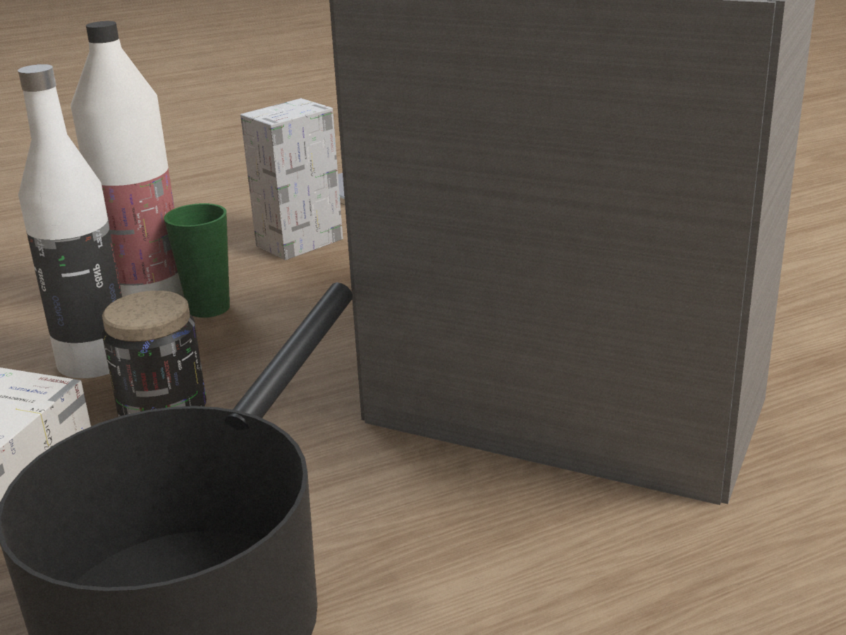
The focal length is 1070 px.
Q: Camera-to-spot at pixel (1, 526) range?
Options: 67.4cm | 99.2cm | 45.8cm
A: 67.4cm
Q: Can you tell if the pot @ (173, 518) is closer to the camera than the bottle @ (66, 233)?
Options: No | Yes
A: Yes
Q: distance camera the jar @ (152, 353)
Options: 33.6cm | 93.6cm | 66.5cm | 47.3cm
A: 93.6cm
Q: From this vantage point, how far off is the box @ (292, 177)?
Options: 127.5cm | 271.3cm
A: 127.5cm
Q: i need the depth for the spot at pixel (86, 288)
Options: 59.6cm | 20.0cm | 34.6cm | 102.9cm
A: 102.9cm
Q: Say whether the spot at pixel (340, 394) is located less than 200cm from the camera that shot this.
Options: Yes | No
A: Yes
